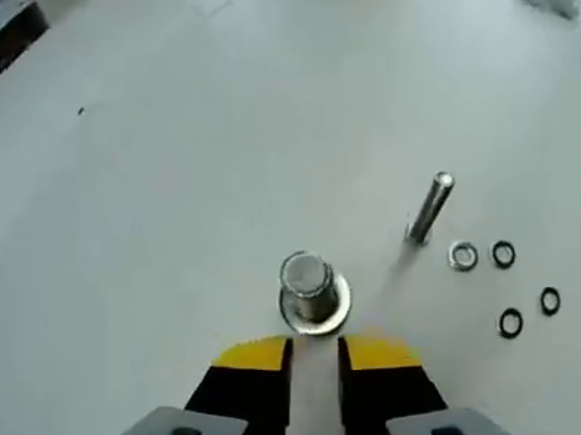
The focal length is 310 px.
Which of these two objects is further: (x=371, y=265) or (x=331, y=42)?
(x=331, y=42)

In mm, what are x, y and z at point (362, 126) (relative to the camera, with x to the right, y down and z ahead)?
(54, -68, 224)

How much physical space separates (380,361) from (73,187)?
11.08 inches

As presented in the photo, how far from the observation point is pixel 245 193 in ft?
0.69

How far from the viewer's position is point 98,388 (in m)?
0.16

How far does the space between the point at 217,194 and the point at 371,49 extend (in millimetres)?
205

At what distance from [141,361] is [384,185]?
0.19 meters

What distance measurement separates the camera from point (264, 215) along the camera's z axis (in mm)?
200

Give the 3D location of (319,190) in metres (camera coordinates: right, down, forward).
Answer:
(0.019, -0.018, 0.204)

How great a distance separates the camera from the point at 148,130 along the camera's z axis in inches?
9.95

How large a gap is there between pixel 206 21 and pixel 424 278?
38.9 cm

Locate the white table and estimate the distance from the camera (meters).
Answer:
[187,135], 0.243 meters

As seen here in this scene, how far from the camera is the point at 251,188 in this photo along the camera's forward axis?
0.691ft

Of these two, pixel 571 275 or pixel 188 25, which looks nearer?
pixel 571 275

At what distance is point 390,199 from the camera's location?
19.4cm

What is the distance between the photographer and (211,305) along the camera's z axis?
0.18 metres

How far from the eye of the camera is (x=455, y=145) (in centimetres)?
20.7

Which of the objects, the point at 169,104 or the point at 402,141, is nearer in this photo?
the point at 402,141
